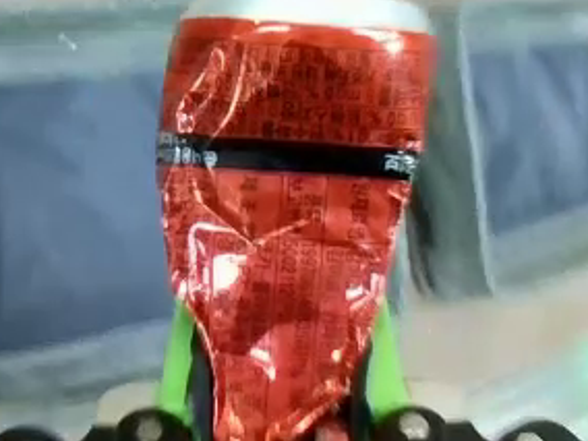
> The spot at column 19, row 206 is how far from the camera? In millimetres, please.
~418 mm
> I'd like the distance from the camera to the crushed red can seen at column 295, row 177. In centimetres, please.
~12.1 cm
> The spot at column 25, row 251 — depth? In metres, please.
~0.421 m
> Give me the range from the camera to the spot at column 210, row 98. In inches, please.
~4.7 in
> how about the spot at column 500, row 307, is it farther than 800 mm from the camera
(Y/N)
N
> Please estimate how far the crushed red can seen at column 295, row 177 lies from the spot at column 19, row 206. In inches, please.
~13.3 in
